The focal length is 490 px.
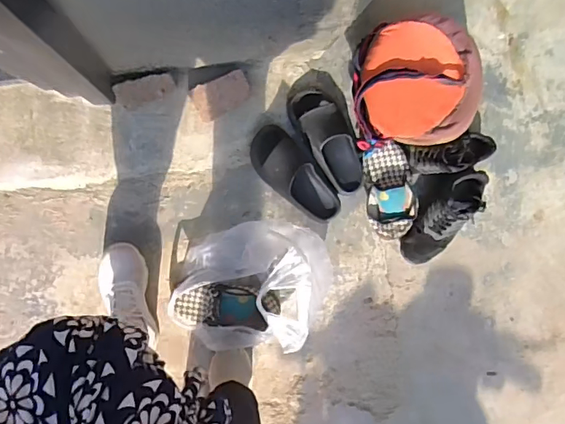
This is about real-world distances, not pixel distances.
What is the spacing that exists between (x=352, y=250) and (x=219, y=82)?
45.8 cm

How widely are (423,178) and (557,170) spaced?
1.143ft

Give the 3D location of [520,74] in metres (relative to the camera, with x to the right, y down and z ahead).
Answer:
(0.539, -0.312, 1.108)

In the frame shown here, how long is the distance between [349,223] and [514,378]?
542mm

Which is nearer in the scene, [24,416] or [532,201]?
[24,416]

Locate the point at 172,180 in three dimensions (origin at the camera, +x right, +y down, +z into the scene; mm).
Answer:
(-227, -64, 1012)

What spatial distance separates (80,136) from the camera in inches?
37.91

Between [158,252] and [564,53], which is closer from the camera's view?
[158,252]

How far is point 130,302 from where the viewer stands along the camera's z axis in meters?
0.922

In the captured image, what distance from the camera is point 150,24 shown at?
69.0 centimetres

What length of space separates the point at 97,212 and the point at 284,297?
0.426 m

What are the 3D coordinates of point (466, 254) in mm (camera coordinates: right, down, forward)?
(417, 95, 1111)

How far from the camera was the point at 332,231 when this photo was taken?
1.065 m

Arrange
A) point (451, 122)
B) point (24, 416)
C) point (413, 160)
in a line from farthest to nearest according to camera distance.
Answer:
1. point (413, 160)
2. point (451, 122)
3. point (24, 416)

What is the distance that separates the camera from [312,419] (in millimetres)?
1093

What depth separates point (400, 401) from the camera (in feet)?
3.663

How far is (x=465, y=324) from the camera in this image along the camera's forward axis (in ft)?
3.698

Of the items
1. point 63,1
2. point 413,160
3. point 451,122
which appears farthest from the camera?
point 413,160

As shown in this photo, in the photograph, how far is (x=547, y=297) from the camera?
45.63 inches

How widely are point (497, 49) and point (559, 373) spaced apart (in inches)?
30.24

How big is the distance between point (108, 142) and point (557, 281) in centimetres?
105.6

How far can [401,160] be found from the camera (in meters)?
1.012

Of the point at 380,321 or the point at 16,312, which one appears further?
the point at 380,321
